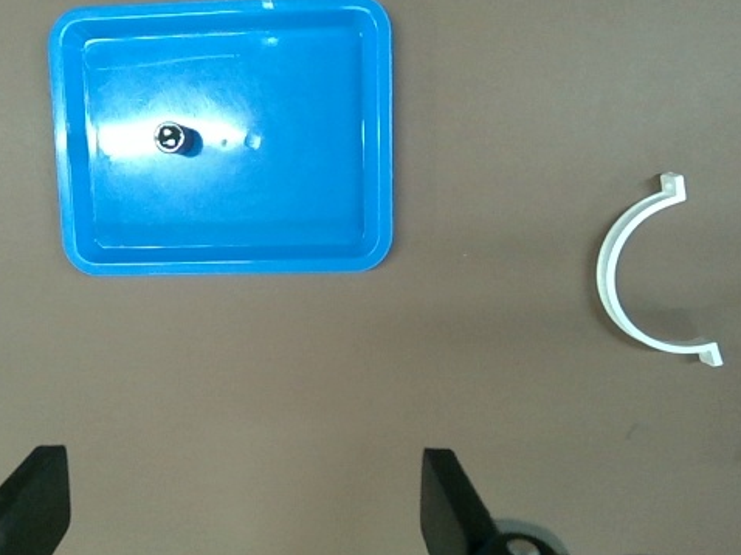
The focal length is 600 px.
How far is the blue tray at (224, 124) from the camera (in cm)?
59.8
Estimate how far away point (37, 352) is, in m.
0.661
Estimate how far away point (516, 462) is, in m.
0.647
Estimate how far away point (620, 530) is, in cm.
65.1
